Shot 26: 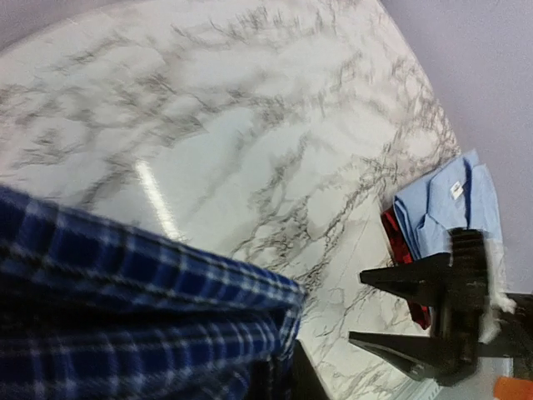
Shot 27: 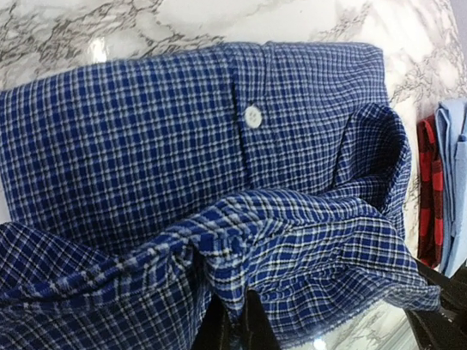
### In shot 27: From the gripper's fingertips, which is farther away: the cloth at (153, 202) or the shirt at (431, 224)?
the shirt

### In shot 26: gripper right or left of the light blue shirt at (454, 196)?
left

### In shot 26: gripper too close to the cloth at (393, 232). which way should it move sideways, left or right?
left

